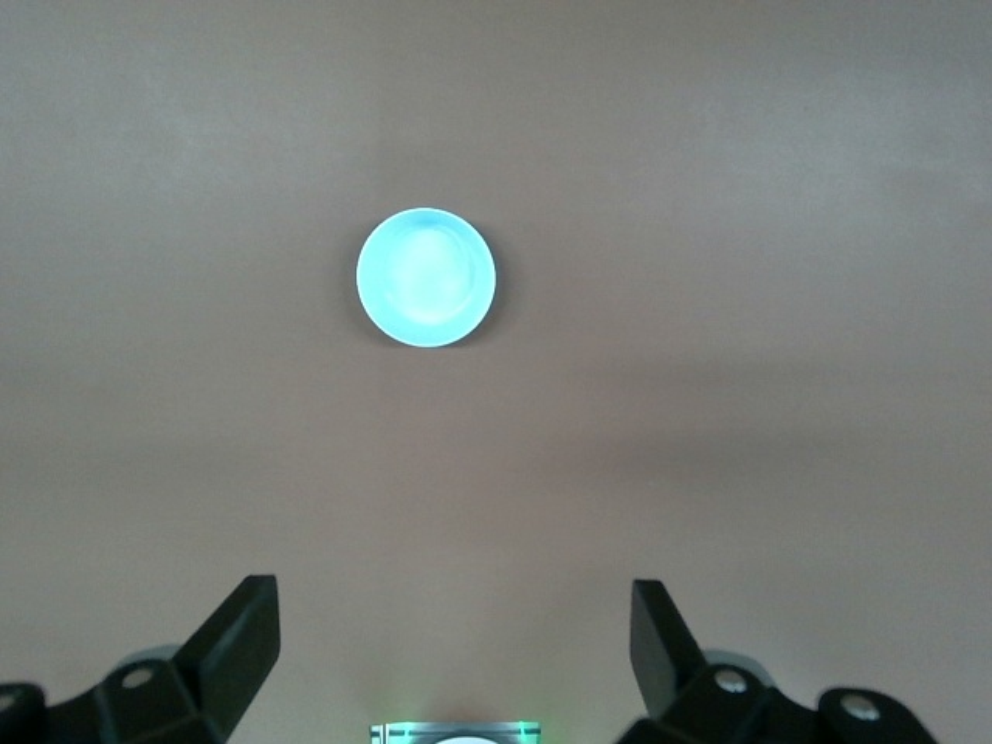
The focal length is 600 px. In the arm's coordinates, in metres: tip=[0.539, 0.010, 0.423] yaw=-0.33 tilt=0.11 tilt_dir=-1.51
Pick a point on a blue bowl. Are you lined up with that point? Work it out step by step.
Blue bowl: pixel (425, 262)
Spot straight below the gripper: (465, 341)
Error right in the picture ~ -0.035 m
Error up in the picture ~ 0.076 m
Picture right, in the arm's axes = (cos(yaw), sin(yaw)) = (cos(-0.33), sin(-0.33)) = (0.946, -0.324)
Picture up, in the arm's axes = (-sin(yaw), cos(yaw)) = (0.324, 0.946)
Move = error right * picture right + error up * picture up = -0.035 * (0.946, -0.324) + 0.076 * (0.324, 0.946) = (-0.008, 0.083) m
New position = tip + move = (0.539, 0.010) + (-0.008, 0.083) = (0.531, 0.093) m
Length of the move = sqrt((-0.008)**2 + 0.083**2) = 0.083 m
Lined up (within 0.02 m)? 0.083 >= 0.02, so no
